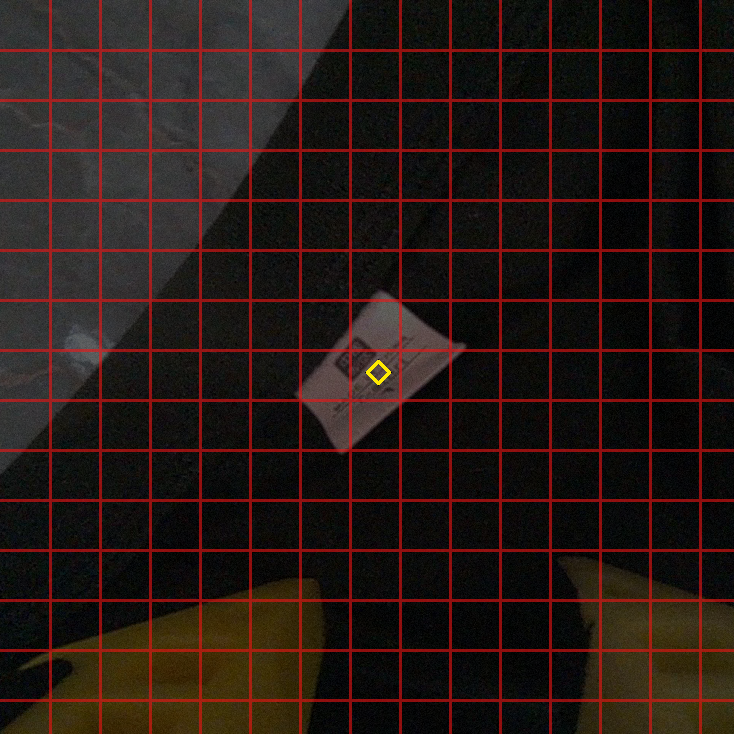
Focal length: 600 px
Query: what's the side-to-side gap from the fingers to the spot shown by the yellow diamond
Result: 0.8 cm left
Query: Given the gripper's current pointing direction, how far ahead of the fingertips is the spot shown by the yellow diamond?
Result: around 0.9 cm
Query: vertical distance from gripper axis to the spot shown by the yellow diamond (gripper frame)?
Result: 3.3 cm up
